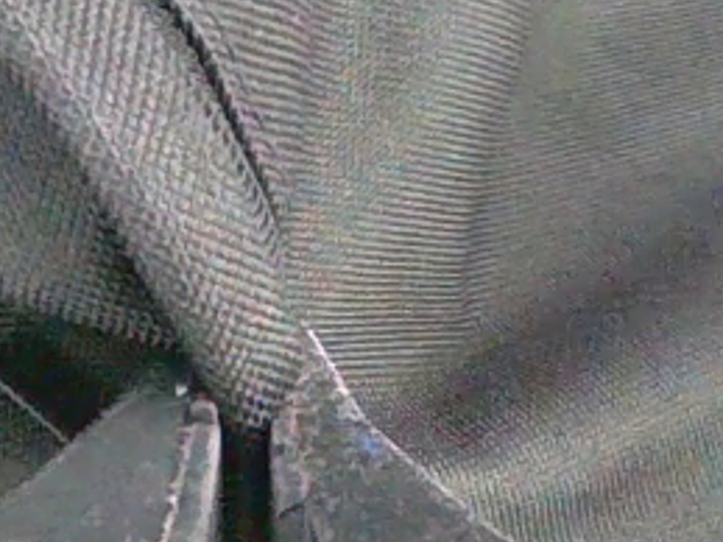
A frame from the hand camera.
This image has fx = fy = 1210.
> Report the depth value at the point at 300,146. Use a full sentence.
The point at 300,146 is at a depth of 140 millimeters.
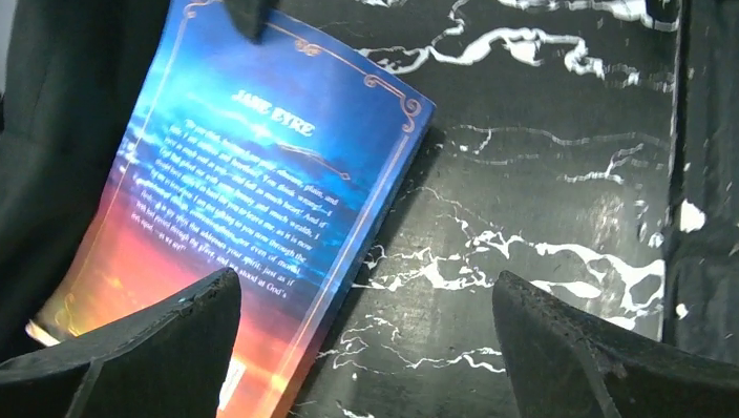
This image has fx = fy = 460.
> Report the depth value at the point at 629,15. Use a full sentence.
The point at 629,15 is at a depth of 257 millimeters.
